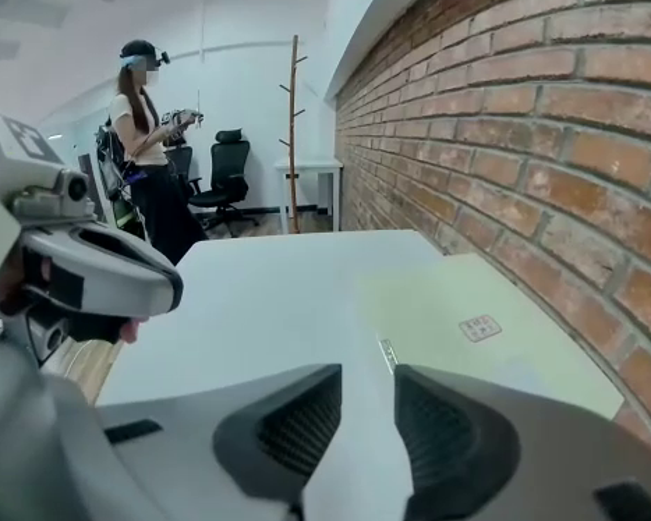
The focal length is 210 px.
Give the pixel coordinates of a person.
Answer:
[147, 144]

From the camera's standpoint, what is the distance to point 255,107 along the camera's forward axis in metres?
2.20

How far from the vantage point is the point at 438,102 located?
39.1cm

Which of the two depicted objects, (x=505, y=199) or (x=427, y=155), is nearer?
(x=505, y=199)

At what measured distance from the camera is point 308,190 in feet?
9.00

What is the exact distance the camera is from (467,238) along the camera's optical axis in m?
0.36

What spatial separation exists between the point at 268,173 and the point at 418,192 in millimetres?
2462

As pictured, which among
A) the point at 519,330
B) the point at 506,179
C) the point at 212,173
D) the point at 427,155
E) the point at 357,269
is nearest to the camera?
the point at 519,330

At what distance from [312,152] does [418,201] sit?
7.387ft

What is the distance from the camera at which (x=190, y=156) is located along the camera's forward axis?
2.30m

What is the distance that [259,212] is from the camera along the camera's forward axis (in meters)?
2.83

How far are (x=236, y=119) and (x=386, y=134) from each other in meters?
2.36

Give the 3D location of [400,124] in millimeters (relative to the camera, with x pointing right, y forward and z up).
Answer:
(244, 613, 472)

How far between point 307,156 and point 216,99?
4.501ft

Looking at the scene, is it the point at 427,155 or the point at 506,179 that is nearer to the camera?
the point at 506,179

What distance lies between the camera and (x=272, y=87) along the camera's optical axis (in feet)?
6.85

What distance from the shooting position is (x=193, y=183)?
224.2 cm

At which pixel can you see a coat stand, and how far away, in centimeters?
(292, 130), 142.9 centimeters

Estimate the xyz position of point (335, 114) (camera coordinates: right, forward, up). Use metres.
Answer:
(0.065, 2.203, 1.729)
